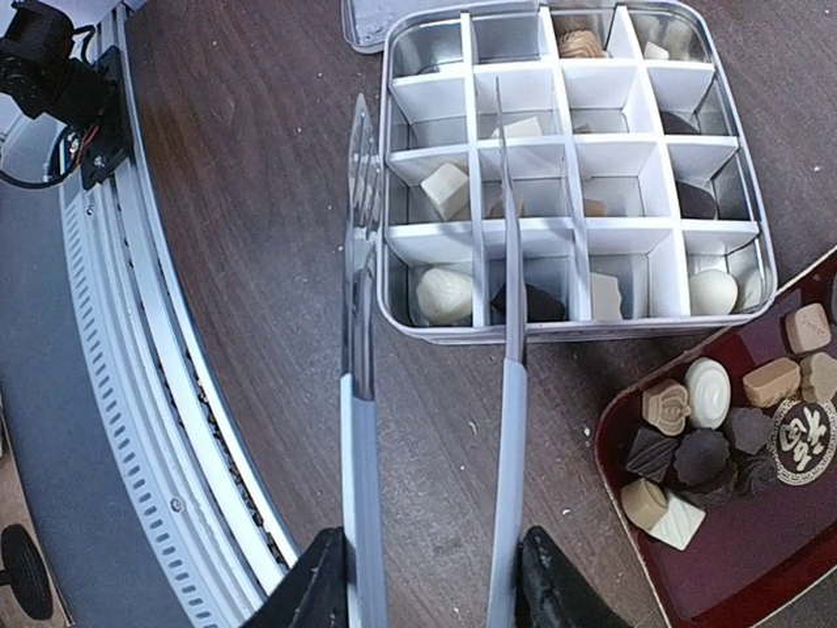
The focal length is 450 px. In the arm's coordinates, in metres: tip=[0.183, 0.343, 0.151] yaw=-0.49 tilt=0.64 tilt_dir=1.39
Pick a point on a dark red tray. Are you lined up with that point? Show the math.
Dark red tray: pixel (760, 550)
Where the gripper would land if it went straight down: (489, 462)
Offset right in the picture ≈ 0.161 m
Offset up in the picture ≈ -0.067 m
Picture right, in the arm's axes = (cos(yaw), sin(yaw)) = (cos(-0.49), sin(-0.49)) = (0.882, -0.471)
Picture up, in the arm's axes = (-sin(yaw), cos(yaw)) = (0.471, 0.882)
Move = offset right × picture right + offset up × picture up = 0.161 × (0.882, -0.471) + (-0.067) × (0.471, 0.882) = (0.110, -0.135) m
New position = tip + move = (0.183, 0.343) + (0.110, -0.135) = (0.293, 0.208) m
Length of the move = √(0.110² + (-0.135)²) = 0.174 m
Lined up (within 0.02 m)? 0.174 ≥ 0.02, so no
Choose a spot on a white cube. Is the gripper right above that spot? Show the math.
White cube: pixel (446, 186)
Where the gripper would land if it went straight down: (489, 462)
Offset right in the picture ≈ -0.011 m
Offset up in the picture ≈ 0.135 m
Picture right, in the arm's axes = (cos(yaw), sin(yaw)) = (cos(-0.49), sin(-0.49)) = (0.882, -0.471)
Picture up, in the arm's axes = (-sin(yaw), cos(yaw)) = (0.471, 0.882)
Move = offset right × picture right + offset up × picture up = -0.011 × (0.882, -0.471) + 0.135 × (0.471, 0.882) = (0.054, 0.124) m
New position = tip + move = (0.183, 0.343) + (0.054, 0.124) = (0.237, 0.467) m
Length of the move = √(0.054² + 0.124²) = 0.135 m
Lined up (within 0.02 m)? 0.135 ≥ 0.02, so no
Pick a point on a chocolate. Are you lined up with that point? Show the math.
Chocolate: pixel (701, 457)
Where the gripper would land if it went straight down: (489, 462)
Offset right in the picture ≈ 0.109 m
Offset up in the picture ≈ -0.002 m
Picture right, in the arm's axes = (cos(yaw), sin(yaw)) = (cos(-0.49), sin(-0.49)) = (0.882, -0.471)
Picture up, in the arm's axes = (-sin(yaw), cos(yaw)) = (0.471, 0.882)
Move = offset right × picture right + offset up × picture up = 0.109 × (0.882, -0.471) + (-0.002) × (0.471, 0.882) = (0.095, -0.053) m
New position = tip + move = (0.183, 0.343) + (0.095, -0.053) = (0.278, 0.290) m
Length of the move = √(0.095² + (-0.053)²) = 0.109 m
Lined up (within 0.02 m)? 0.109 ≥ 0.02, so no
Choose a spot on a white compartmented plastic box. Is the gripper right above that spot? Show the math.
White compartmented plastic box: pixel (603, 147)
Where the gripper would land if it went straight down: (489, 462)
Offset right in the picture ≈ 0.066 m
Offset up in the picture ≈ 0.148 m
Picture right, in the arm's axes = (cos(yaw), sin(yaw)) = (cos(-0.49), sin(-0.49)) = (0.882, -0.471)
Picture up, in the arm's axes = (-sin(yaw), cos(yaw)) = (0.471, 0.882)
Move = offset right × picture right + offset up × picture up = 0.066 × (0.882, -0.471) + 0.148 × (0.471, 0.882) = (0.128, 0.099) m
New position = tip + move = (0.183, 0.343) + (0.128, 0.099) = (0.311, 0.442) m
Length of the move = √(0.128² + 0.099²) = 0.162 m
Lined up (within 0.02 m)? 0.162 ≥ 0.02, so no
